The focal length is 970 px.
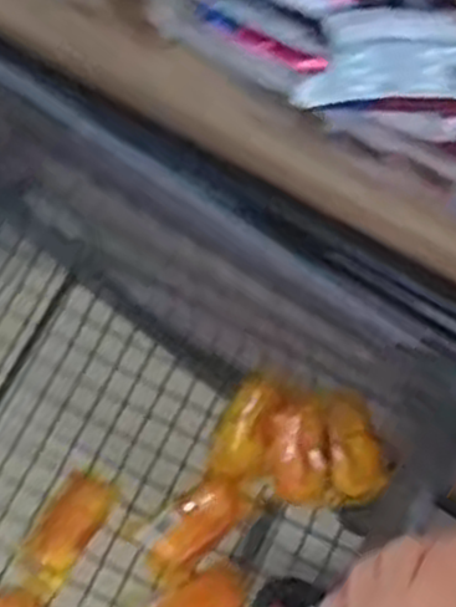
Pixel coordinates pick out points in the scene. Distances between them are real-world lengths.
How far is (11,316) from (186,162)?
1.117 ft

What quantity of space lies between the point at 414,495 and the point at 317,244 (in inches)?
25.42

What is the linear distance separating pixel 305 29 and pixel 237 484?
424mm

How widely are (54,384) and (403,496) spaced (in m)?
0.498

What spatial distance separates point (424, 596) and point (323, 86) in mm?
249

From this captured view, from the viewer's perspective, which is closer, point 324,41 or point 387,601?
point 387,601

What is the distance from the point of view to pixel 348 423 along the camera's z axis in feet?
2.675

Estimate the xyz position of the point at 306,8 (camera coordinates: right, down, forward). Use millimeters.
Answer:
(44, -166, 534)

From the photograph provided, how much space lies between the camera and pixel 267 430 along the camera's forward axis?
0.814 metres

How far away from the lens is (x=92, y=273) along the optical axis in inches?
37.32

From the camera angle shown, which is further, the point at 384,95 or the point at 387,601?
the point at 384,95

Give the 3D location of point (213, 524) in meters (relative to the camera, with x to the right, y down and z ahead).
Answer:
(-0.011, 0.178, 0.817)

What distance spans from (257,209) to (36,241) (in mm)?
345

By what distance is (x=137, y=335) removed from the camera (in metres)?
0.923

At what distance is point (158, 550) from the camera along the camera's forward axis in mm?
826

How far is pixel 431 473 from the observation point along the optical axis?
1.185 m

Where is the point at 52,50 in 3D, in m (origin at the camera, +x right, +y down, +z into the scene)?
(-0.128, -0.185, 0.711)

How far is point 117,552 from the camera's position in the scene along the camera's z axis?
85.5cm

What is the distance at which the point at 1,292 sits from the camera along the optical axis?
93.9cm

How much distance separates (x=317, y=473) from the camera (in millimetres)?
804
